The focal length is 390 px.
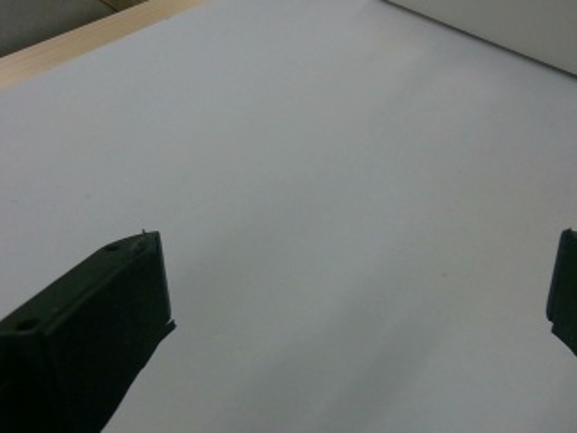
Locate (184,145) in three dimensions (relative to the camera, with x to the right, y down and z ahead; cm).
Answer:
(-7.2, -5.0, 28.4)

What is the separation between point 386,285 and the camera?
0.670 feet

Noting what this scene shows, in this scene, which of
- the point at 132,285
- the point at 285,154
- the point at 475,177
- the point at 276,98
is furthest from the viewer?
the point at 276,98

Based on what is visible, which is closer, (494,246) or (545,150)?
(494,246)

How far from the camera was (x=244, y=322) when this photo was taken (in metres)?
0.20

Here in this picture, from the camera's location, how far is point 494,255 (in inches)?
8.21

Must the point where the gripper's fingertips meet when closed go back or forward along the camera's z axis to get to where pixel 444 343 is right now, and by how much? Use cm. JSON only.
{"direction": "forward", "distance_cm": 7.1}

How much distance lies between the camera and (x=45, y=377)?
0.06 m

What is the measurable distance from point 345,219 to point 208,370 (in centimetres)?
11.1

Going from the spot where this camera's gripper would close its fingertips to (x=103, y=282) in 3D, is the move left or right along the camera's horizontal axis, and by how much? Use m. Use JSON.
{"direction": "left", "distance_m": 0.053}

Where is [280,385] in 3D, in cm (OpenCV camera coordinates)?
(-0.3, 7.7, 18.0)

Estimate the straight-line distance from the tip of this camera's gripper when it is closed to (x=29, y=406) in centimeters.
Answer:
8.0

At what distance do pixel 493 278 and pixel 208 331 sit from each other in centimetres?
15.1

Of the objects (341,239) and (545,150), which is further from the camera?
(545,150)

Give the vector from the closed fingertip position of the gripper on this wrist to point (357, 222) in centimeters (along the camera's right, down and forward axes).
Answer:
(2.1, -0.4, 11.8)

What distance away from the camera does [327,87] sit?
314 mm

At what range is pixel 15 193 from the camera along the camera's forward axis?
26.5 centimetres

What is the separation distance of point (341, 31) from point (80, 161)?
0.820 ft

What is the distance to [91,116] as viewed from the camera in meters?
0.31

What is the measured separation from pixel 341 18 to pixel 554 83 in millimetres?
202

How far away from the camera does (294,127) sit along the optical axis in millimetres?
287

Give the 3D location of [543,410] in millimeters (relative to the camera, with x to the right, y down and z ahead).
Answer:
(112, 85, 161)

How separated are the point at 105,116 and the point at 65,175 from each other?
61 mm

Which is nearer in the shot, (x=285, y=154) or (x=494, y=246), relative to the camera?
(x=494, y=246)

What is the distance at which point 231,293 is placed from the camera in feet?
0.69

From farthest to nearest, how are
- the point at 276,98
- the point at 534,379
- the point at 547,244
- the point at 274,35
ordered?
1. the point at 274,35
2. the point at 276,98
3. the point at 547,244
4. the point at 534,379

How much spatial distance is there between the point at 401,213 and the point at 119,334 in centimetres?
18.8
